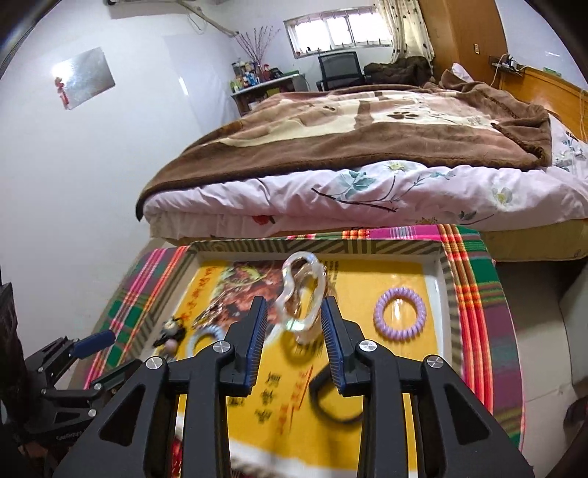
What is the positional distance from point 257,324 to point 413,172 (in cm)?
47.2

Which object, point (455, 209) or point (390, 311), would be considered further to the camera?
point (455, 209)

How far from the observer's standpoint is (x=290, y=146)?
2.249ft

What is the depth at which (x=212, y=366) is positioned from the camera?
66 mm

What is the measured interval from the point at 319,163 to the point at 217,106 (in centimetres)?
194.9

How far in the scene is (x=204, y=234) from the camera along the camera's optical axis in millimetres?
691

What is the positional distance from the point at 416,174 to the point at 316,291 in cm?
38.8

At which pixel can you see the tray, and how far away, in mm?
(443, 272), 184 mm

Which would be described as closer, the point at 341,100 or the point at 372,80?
the point at 341,100

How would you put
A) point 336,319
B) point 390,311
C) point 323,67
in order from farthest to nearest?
point 323,67 > point 390,311 > point 336,319

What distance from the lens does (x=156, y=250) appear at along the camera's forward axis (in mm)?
399

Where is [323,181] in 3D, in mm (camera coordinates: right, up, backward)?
(70, 148, -498)

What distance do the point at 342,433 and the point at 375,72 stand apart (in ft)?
7.970

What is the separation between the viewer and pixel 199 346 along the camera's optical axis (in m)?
0.218

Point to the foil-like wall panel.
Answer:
(83, 77)

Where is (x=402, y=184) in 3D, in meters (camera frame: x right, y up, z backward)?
(0.228, 0.130, -0.419)

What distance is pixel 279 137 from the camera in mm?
771

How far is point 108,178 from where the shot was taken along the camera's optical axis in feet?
3.259

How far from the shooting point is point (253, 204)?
56.8 centimetres
